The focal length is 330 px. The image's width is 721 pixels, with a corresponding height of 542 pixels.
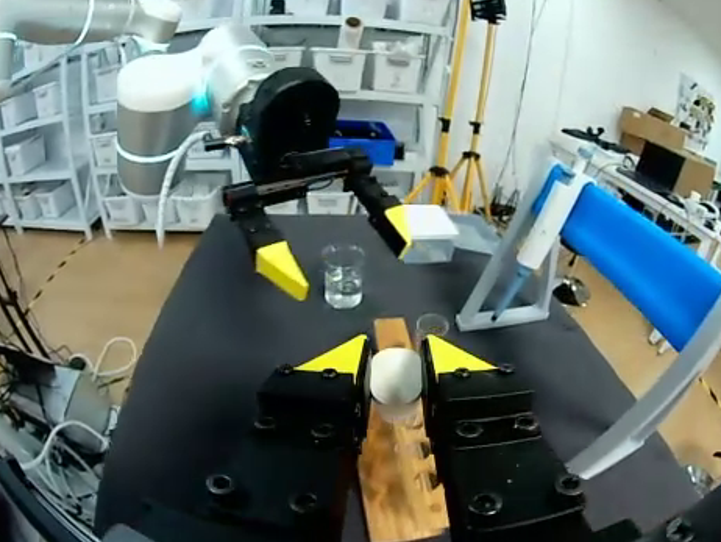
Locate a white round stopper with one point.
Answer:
(392,378)

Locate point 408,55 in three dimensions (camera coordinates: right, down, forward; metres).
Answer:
(0.222, -1.092, 1.410)

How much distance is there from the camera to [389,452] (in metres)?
0.307

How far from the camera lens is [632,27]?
5.414ft

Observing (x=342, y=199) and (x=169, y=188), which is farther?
(x=342, y=199)

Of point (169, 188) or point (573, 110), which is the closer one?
point (169, 188)

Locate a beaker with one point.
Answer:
(342, 274)

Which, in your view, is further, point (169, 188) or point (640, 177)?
point (640, 177)

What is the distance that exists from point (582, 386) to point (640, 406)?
0.711 ft

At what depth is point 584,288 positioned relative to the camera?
1779 millimetres

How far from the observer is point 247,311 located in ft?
1.638

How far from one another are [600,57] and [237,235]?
126.44 inches

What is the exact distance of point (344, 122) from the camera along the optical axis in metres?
2.133

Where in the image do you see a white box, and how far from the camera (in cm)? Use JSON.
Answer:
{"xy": [431, 225], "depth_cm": 62.1}

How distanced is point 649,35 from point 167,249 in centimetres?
473.3

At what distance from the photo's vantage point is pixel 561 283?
1774mm

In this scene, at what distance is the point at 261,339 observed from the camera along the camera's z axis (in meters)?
0.455

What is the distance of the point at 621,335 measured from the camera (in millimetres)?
1422

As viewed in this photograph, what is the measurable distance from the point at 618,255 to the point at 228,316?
514 millimetres

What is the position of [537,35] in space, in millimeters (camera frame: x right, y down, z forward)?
(1372, -1826, 1818)
